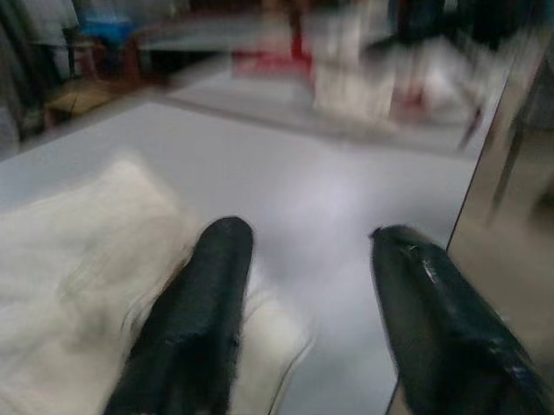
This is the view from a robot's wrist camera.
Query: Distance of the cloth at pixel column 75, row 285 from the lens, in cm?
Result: ~30.3cm
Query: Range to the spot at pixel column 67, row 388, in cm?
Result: ~24.6cm
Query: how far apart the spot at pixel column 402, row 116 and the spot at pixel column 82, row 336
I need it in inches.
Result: ~21.7in
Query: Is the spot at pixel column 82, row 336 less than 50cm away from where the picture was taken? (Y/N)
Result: Y
